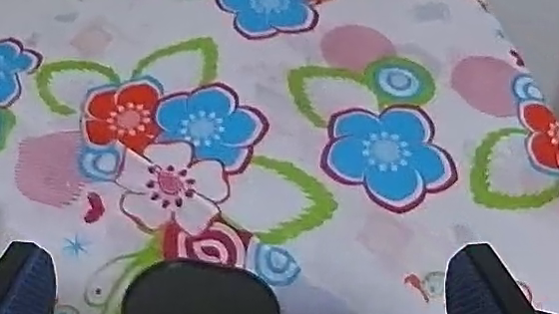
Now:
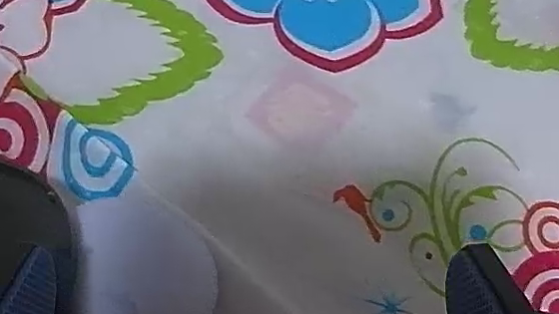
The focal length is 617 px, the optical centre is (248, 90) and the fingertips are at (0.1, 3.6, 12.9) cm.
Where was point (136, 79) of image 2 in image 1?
[290, 218]
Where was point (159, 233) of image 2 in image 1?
[321, 302]
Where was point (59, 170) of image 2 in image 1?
[254, 269]
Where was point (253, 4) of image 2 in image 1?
[350, 172]
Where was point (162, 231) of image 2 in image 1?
[322, 301]
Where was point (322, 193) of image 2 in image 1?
[399, 278]
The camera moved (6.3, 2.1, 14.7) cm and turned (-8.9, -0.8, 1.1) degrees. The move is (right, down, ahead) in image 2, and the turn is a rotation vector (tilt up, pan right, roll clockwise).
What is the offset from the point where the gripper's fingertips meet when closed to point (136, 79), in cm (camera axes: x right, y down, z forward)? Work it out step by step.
In image 1: (290, 218)
Lens distortion: small
Without the rotation = (290, 218) rotated by (8.9, 0.8, -1.1) degrees = (299, 120)
Parallax in x = 299 − 136 = 163 px
Pixels from centre = 299 − 248 = 51 px
Depth = (focal length × move right − pixels from centre × move ahead) ÷ parallax = (617 × 6.3 − 51 × 14.7) ÷ 163 = (3887.1 − 749.7) ÷ 163 = 3137.4 ÷ 163 = 19.2 cm
Right of the camera = (x − centre x) × depth ÷ focal length = (136 − 248) × 19.2 ÷ 617 = -3.5 cm
Down from the camera = (y − centre y) × depth ÷ focal length = (79 − 90) × 19.2 ÷ 617 = -0.3 cm
Offset = (right, down, depth) − fingertips = (-3.5, -0.3, 19.2) − (0.1, 3.6, 12.9) = (-3.6, -3.9, 6.3) cm
Would the fingertips close on that exact spot? no
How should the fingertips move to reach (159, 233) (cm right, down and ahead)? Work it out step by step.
In image 1: (321, 302)
Lens distortion: small
Without the rotation = (321, 302) rotated by (8.9, 0.8, -1.1) degrees = (330, 198)
Parallax in x = 330 − 159 = 171 px
Pixels from centre = 330 − 248 = 82 px
Depth = (focal length × move right − pixels from centre × move ahead) ÷ parallax = (617 × 6.3 − 82 × 14.7) ÷ 171 = (3887.1 − 1205.4) ÷ 171 = 2681.7 ÷ 171 = 15.7 cm
Right of the camera = (x − centre x) × depth ÷ focal length = (159 − 248) × 15.7 ÷ 617 = -2.3 cm
Down from the camera = (y − centre y) × depth ÷ focal length = (233 − 90) × 15.7 ÷ 617 = 3.6 cm
Offset = (right, down, depth) − fingertips = (-2.3, 3.6, 15.7) − (0.1, 3.6, 12.9) = (-2.4, 0.0, 2.8) cm
Would the fingertips close on that exact spot? no
